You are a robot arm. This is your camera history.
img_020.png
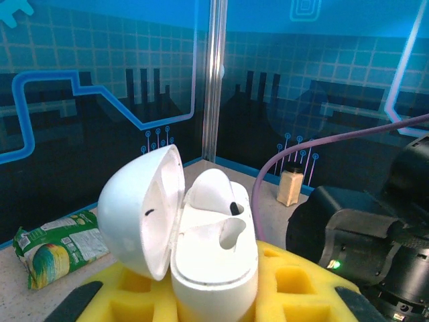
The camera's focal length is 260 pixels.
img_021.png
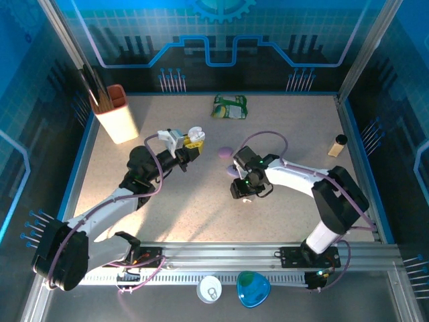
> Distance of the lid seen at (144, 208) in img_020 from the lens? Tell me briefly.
Approximately 5.4 centimeters.
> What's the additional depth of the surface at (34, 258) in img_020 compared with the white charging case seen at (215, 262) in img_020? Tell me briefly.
Just about 33.7 centimeters.
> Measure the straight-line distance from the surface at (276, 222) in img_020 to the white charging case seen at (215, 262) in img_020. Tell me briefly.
Roughly 56.2 centimeters.
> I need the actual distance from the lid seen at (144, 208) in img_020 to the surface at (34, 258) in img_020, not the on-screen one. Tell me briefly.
Around 44.8 centimeters, point to point.
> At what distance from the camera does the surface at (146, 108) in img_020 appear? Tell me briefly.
Depth: 69.0 centimeters.
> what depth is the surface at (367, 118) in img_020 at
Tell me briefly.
64.3 centimeters from the camera.
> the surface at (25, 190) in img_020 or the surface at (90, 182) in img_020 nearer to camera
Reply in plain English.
The surface at (25, 190) in img_020, by the look of it.
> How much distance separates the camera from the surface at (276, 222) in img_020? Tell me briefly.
58.7 centimeters.
